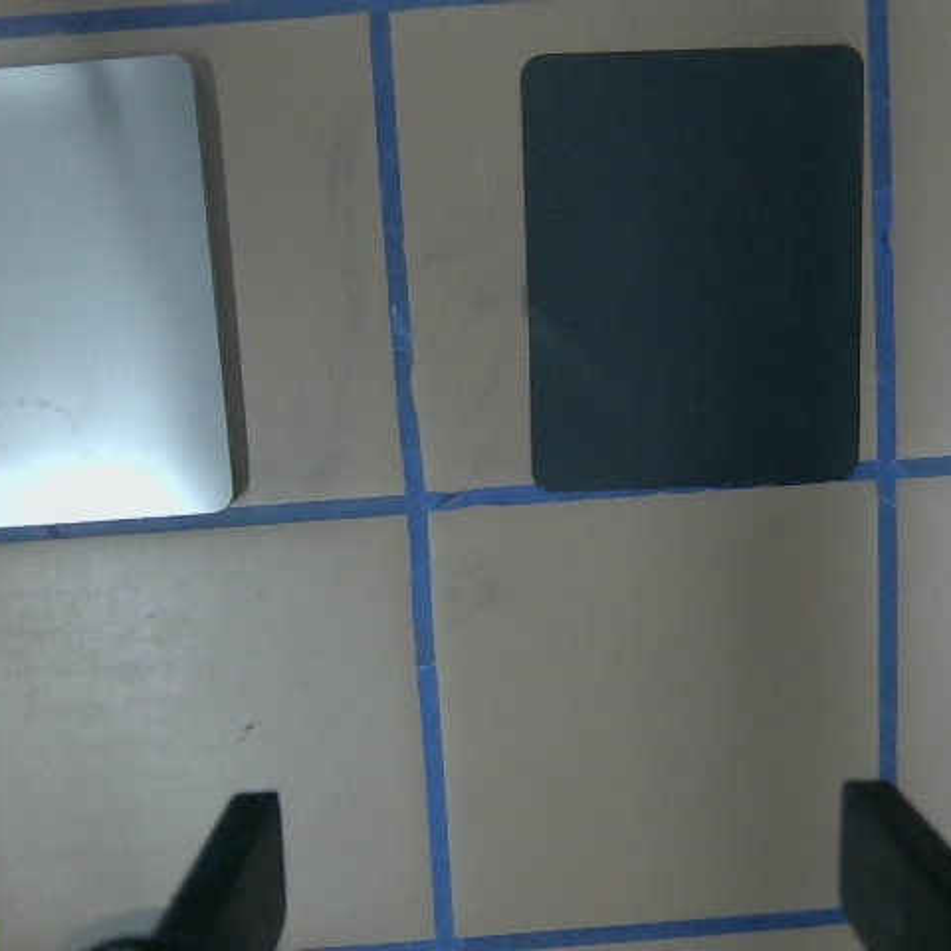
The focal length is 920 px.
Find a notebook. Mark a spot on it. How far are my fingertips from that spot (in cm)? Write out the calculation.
Where the fingertips would meet: at (555, 807), depth ≈ 16.0 cm
Notebook: at (36, 377), depth ≈ 44.3 cm
Ahead = object depth − fingertip depth = 44.3 − 16.0 = 28.3 cm
Right of the fingertips ≈ -22.9 cm
Down from the fingertips ≈ -10.5 cm
Distance = √(ahead² + right² + down²) = √(28.3² + (-22.9)² + (-10.5)²) = 37.9 cm
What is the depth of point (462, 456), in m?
0.458
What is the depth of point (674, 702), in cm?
47.7
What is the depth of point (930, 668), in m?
0.477
